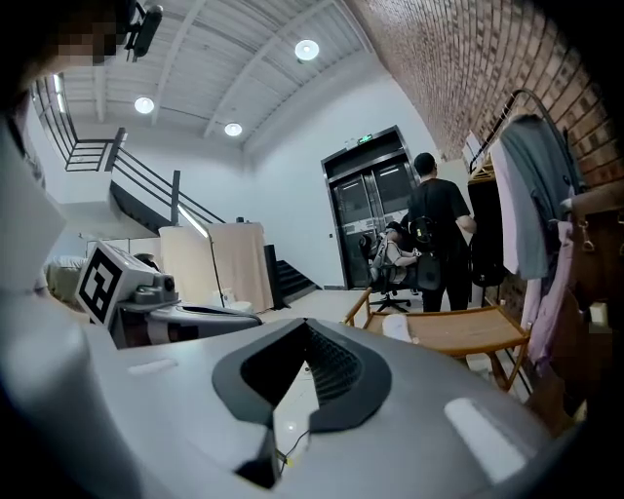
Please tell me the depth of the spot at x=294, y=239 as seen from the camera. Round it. Around 403 cm.
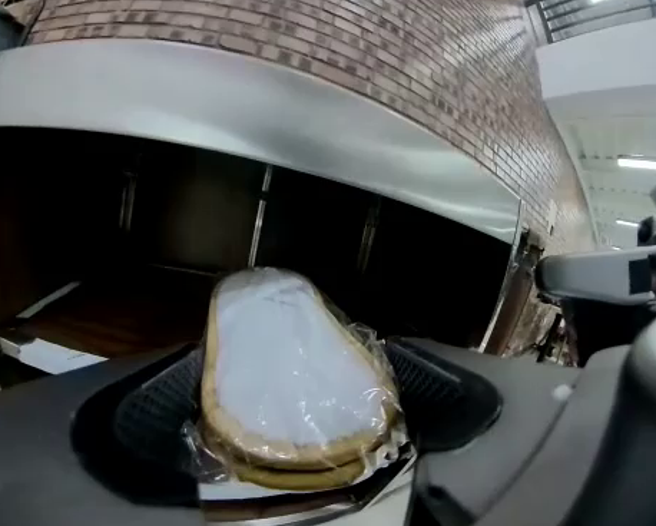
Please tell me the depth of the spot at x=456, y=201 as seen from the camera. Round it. Around 23 cm.
